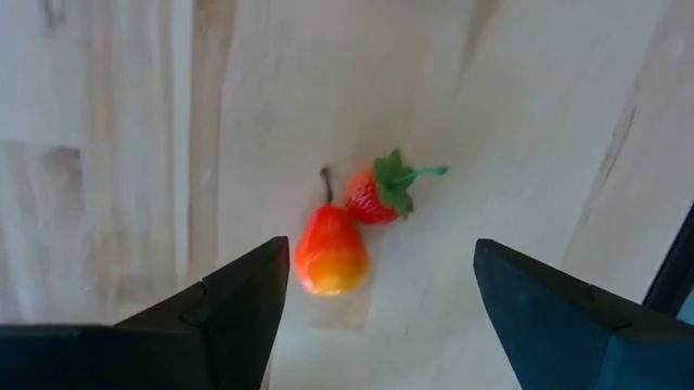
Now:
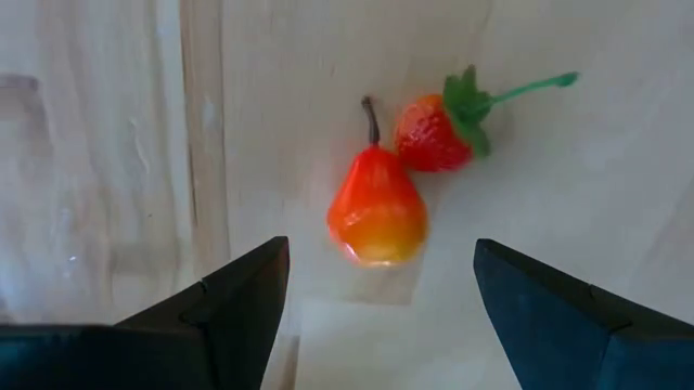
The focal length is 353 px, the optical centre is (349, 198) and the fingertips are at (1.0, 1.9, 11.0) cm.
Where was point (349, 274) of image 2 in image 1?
[311, 304]
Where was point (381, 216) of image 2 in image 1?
[333, 256]
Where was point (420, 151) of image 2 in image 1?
[360, 209]
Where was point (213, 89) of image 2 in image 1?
[210, 161]
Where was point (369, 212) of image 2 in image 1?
[324, 253]
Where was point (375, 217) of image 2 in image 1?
[329, 256]
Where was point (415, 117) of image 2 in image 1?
[356, 185]
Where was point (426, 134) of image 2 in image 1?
[364, 197]
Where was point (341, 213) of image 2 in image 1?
[302, 254]
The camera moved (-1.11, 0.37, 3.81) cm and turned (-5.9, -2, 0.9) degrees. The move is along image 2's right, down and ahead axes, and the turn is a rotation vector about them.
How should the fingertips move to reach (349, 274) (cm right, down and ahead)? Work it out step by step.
Same point in image 1: (311, 304)
Lens distortion: small
Corrected for the turn = (311, 304) rotated by (5.9, 2, -0.9) degrees = (326, 266)
Disparity in x = 326 − 349 = -23 px
Pixels from centre = 326 − 349 = -23 px
Depth = (focal length × move right − pixels from centre × move ahead) / disparity = (353 × (-1.11) − (-23) × 3.81) / (-23) = (-391.83 − (-87.63)) / (-23) = -304.2 / (-23) = 13.2 cm
Right of the camera = (x − centre x) × depth / focal length = (349 − 349) × 13.2 / 353 = 0.0 cm
Down from the camera = (y − centre y) × depth / focal length = (274 − 198) × 13.2 / 353 = 2.8 cm
From the fingertips = (right, down, depth) − fingertips = (0.0, 2.8, 13.2) − (1.0, 1.9, 11.0) = (-1.0, 0.9, 2.2) cm
Between the fingers? no
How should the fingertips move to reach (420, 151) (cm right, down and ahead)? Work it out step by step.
Same point in image 1: (360, 209)
Lens distortion: small
Corrected for the turn = (360, 209) rotated by (5.9, 2, -0.9) degrees = (372, 172)
Disparity in x = 372 − 420 = -48 px
Pixels from centre = 372 − 349 = 23 px
Depth = (focal length × move right − pixels from centre × move ahead) / disparity = (353 × (-1.11) − 23 × 3.81) / (-48) = (-391.83 − 87.63) / (-48) = -479.46 / (-48) = 10.0 cm
Right of the camera = (x − centre x) × depth / focal length = (420 − 349) × 10.0 / 353 = 2.0 cm
Down from the camera = (y − centre y) × depth / focal length = (151 − 198) × 10.0 / 353 = -1.3 cm
From the fingertips = (right, down, depth) − fingertips = (2.0, -1.3, 10.0) − (1.0, 1.9, 11.0) = (1.0, -3.2, -1.0) cm
Between the fingers? no
